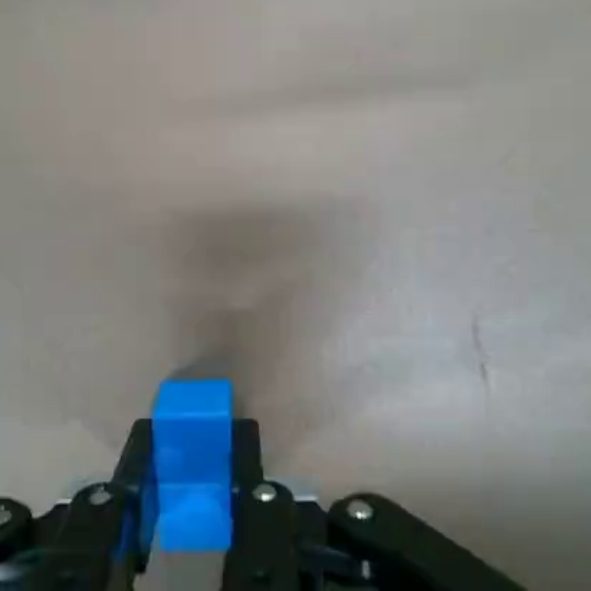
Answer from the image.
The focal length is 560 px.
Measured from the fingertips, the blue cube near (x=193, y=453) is 2.2cm away.
